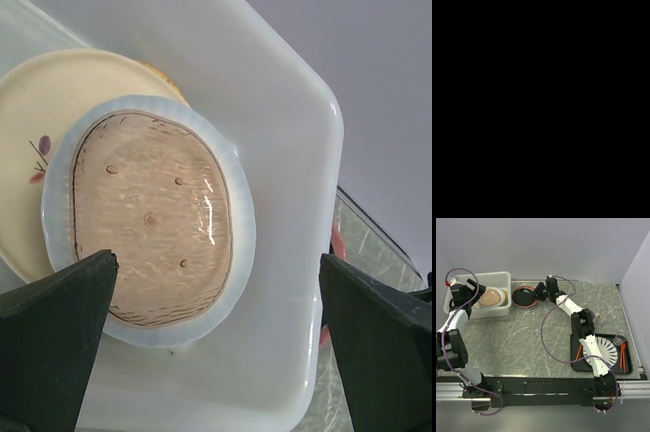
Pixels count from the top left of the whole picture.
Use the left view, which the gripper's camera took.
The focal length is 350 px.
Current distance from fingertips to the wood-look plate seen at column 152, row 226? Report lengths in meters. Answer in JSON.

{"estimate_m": 0.123}

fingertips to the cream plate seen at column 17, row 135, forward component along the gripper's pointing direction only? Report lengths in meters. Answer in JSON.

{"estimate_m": 0.111}

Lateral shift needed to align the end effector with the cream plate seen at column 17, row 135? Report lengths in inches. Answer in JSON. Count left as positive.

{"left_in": 5.5}

